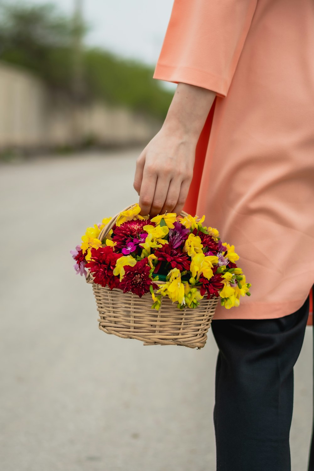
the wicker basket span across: 22 cm
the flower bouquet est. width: 30 cm
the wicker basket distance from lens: 137 cm
